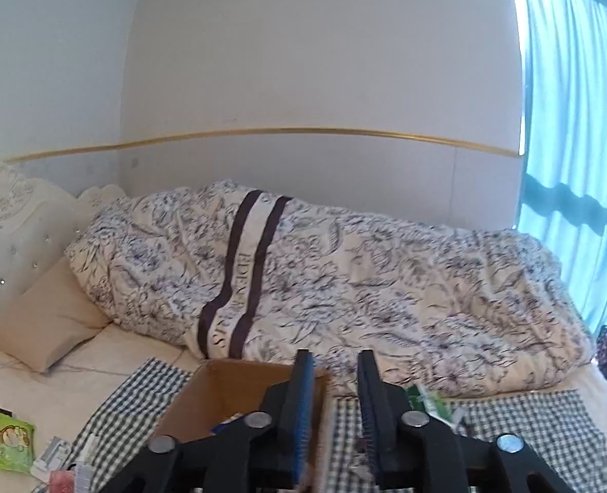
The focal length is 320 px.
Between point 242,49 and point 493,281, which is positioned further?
point 242,49

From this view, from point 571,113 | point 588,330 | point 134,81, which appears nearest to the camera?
point 588,330

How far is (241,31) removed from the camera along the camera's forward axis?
1285mm

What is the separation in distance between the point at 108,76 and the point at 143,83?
23.2cm

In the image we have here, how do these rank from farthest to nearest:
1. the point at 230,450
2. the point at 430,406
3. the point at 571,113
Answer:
1. the point at 571,113
2. the point at 430,406
3. the point at 230,450

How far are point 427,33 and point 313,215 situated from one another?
3.334 ft

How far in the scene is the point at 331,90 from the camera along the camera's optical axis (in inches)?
50.33

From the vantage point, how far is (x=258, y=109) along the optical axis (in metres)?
1.364

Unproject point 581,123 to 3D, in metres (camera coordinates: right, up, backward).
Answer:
(1.375, 0.689, -1.047)

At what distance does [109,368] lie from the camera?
2.171ft

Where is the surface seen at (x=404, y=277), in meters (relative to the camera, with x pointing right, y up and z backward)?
(0.278, -0.083, -0.844)

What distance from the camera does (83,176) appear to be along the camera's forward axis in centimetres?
132.8

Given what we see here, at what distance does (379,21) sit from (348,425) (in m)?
1.527

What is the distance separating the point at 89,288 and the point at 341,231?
81.9 cm

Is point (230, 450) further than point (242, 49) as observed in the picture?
No

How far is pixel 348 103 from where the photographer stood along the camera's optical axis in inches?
50.31

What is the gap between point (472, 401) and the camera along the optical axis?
53.9 centimetres

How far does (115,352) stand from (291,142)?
1.080 meters

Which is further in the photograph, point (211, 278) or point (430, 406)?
point (211, 278)

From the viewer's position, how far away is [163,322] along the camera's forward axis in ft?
2.392

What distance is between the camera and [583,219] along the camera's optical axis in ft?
3.833

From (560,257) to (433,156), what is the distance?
0.903 meters

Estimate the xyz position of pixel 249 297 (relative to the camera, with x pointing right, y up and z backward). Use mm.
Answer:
(-154, -142, -875)
